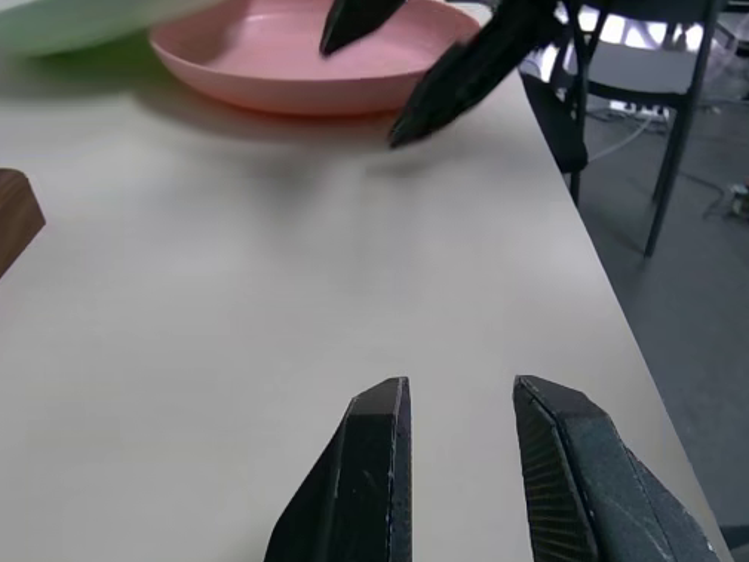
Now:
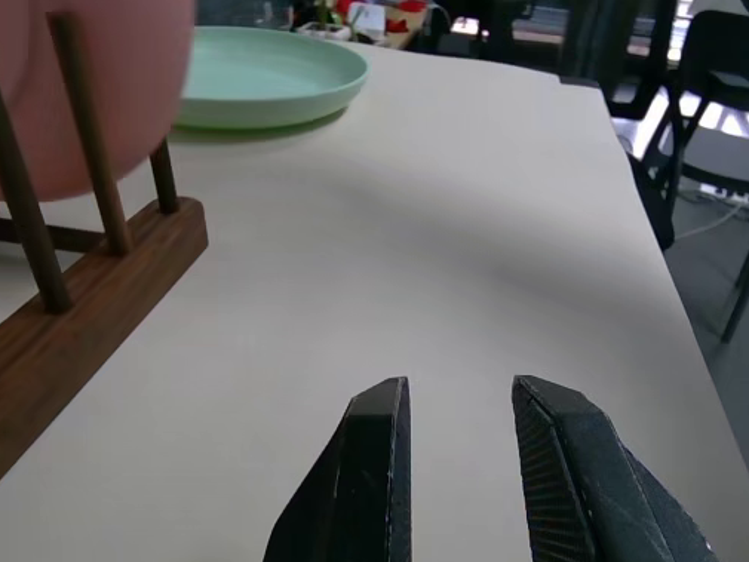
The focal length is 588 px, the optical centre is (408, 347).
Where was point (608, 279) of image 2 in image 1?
[504, 205]
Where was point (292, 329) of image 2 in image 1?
[149, 307]
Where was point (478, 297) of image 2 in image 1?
[361, 242]
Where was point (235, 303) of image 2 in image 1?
[80, 285]
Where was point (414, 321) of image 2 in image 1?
[290, 278]
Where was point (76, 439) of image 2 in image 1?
out of view
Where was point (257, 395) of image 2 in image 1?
[107, 389]
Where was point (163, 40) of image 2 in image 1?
out of view
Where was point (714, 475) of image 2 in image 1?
[624, 403]
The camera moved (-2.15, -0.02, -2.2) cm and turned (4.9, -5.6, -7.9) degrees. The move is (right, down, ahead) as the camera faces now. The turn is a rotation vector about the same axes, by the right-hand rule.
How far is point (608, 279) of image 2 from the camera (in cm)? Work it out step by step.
In image 1: (504, 205)
Lens distortion: small
Corrected for the turn = (504, 205) rotated by (-4.9, 5.6, 7.9) degrees = (577, 273)
Disparity in x = 577 − 608 = -31 px
Pixels from centre = 577 − 408 = 169 px
Depth = (focal length × move right − pixels from centre × move ahead) ÷ disparity = (588 × (-2.15) − 169 × (-2.2)) ÷ (-31) = (-1264.2 − (-371.8)) ÷ (-31) = -892.4 ÷ (-31) = 28.8 cm
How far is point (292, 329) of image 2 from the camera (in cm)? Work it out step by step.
In image 1: (149, 307)
Lens distortion: small
Corrected for the turn = (149, 307) rotated by (-4.9, 5.6, 7.9) degrees = (220, 328)
Disparity in x = 220 − 292 = -72 px
Pixels from centre = 220 − 408 = -188 px
Depth = (focal length × move right − pixels from centre × move ahead) ÷ disparity = (588 × (-2.15) − (-188) × (-2.2)) ÷ (-72) = (-1264.2 − 413.6) ÷ (-72) = -1677.8 ÷ (-72) = 23.3 cm
